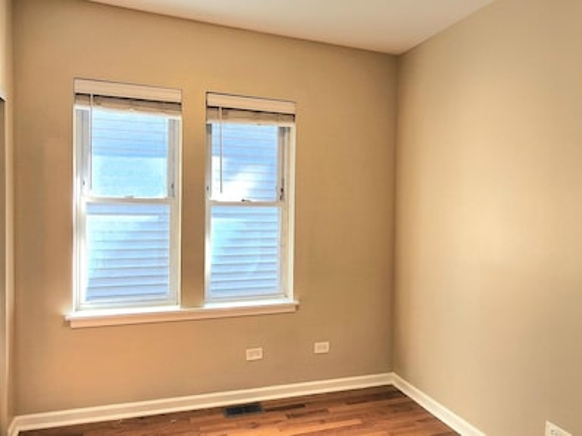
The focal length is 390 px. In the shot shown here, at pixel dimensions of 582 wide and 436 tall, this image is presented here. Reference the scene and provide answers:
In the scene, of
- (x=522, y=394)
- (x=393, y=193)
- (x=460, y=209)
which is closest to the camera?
(x=522, y=394)

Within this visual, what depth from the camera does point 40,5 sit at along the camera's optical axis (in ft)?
7.31

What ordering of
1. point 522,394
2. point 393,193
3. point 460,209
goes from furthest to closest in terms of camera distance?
point 393,193 > point 460,209 > point 522,394

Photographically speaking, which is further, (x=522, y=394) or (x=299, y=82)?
(x=299, y=82)

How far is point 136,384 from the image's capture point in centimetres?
253

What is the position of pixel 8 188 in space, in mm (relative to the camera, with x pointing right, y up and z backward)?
(-1642, 169, -2092)

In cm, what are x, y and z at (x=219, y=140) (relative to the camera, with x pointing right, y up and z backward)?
(-52, 55, -272)

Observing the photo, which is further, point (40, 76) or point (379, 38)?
point (379, 38)

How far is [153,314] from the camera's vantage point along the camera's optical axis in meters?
2.53

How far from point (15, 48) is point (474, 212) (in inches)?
118

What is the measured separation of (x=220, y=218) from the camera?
9.23 ft

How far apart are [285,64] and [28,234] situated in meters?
2.09

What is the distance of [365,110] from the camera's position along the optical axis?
3121 mm

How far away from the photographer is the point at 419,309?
9.85ft

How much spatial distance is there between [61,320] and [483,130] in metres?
2.89

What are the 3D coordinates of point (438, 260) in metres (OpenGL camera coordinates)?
(1.03, -0.30, -2.83)

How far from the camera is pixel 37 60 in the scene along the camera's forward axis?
87.8 inches

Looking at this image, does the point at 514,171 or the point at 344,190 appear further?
the point at 344,190

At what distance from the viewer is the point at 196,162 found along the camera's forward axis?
8.66 feet

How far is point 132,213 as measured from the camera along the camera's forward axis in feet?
8.37

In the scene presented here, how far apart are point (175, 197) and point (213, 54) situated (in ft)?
3.37

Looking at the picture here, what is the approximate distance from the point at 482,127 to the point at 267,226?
5.14 feet

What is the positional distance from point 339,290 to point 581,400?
1.54m
